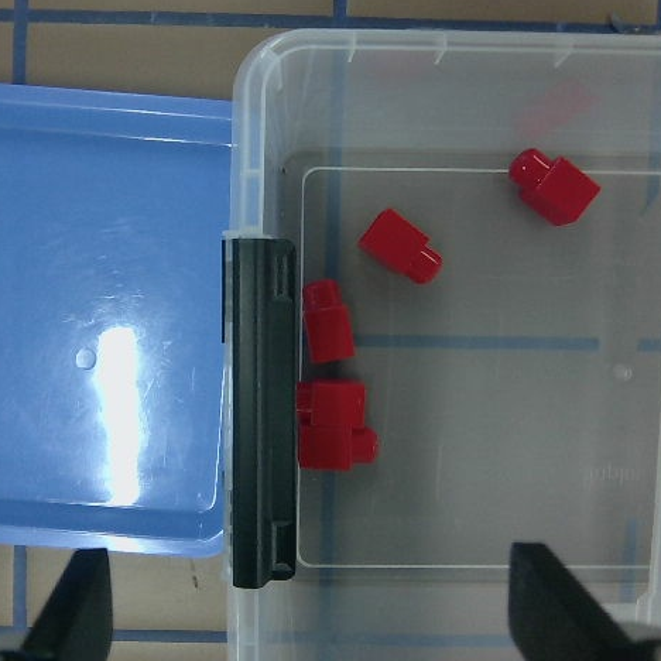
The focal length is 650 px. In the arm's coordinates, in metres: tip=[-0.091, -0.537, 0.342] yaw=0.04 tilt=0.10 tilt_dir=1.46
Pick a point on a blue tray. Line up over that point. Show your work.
Blue tray: at (58, 363)
Spot straight below the gripper: (278, 432)
Gap right in the picture: about -0.161 m
Gap up in the picture: about 0.024 m
Picture right, in the arm's axes = (cos(yaw), sin(yaw)) = (cos(0.04), sin(0.04)) = (0.999, 0.040)
Picture up, in the arm's axes = (-sin(yaw), cos(yaw)) = (-0.040, 0.999)
Move = gap right * picture right + gap up * picture up = -0.161 * (0.999, 0.040) + 0.024 * (-0.040, 0.999) = (-0.162, 0.018) m
New position = tip + move = (-0.091, -0.537) + (-0.162, 0.018) = (-0.253, -0.519) m
Distance to move = sqrt((-0.162)^2 + 0.018^2) = 0.163 m
Lined up to begin with (within 0.02 m)? 0.163 >= 0.02, so no
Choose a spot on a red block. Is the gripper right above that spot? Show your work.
Red block: at (557, 188)
Spot straight below the gripper: (278, 432)
Gap right in the picture: about 0.206 m
Gap up in the picture: about 0.145 m
Picture right, in the arm's axes = (cos(yaw), sin(yaw)) = (cos(0.04), sin(0.04)) = (0.999, 0.040)
Picture up, in the arm's axes = (-sin(yaw), cos(yaw)) = (-0.040, 0.999)
Move = gap right * picture right + gap up * picture up = 0.206 * (0.999, 0.040) + 0.145 * (-0.040, 0.999) = (0.200, 0.153) m
New position = tip + move = (-0.091, -0.537) + (0.200, 0.153) = (0.109, -0.384) m
Distance to move = sqrt(0.200^2 + 0.153^2) = 0.252 m
Lined up (within 0.02 m)? 0.252 >= 0.02, so no
